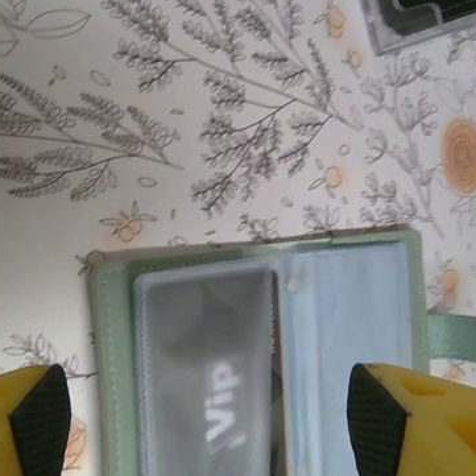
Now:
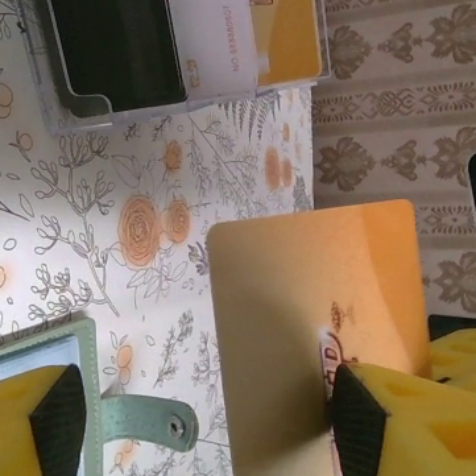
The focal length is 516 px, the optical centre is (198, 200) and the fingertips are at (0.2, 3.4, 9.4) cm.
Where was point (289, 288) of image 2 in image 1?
out of view
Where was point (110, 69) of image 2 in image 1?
out of view
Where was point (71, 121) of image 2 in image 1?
[396, 40]
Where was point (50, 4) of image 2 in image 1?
out of view
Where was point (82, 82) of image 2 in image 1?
out of view
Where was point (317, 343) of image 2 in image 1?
out of view
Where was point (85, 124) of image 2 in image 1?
[409, 42]
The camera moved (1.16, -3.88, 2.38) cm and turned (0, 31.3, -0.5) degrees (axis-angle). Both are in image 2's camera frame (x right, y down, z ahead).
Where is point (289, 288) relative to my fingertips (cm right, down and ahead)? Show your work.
Match in image 1: out of view, so can't triangulate
Depth by eye ≈ 9.3 cm
Right of the camera = (x - centre x) * depth / focal length = (289 - 198) * 9.3 / 516 = 1.6 cm
Down from the camera = (y - centre y) * depth / focal length = (288 - 200) * 9.3 / 516 = 1.6 cm
From the fingertips = (right, down, depth) - fingertips = (1.6, 1.6, 9.3) - (0.2, 3.4, 9.4) = (1.4, -1.8, -0.1) cm
Would closing now pinch that exact spot? maybe
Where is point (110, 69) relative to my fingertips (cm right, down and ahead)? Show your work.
Match in image 1: out of view, so can't triangulate
Depth by eye ≈ 20.6 cm
Right of the camera = (x - centre x) * depth / focal length = (110 - 198) * 20.6 / 516 = -3.5 cm
Down from the camera = (y - centre y) * depth / focal length = (69 - 200) * 20.6 / 516 = -5.2 cm
From the fingertips = (right, down, depth) - fingertips = (-3.5, -5.2, 20.6) - (0.2, 3.4, 9.4) = (-3.7, -8.6, 11.2) cm
Would closing now pinch that exact spot? no
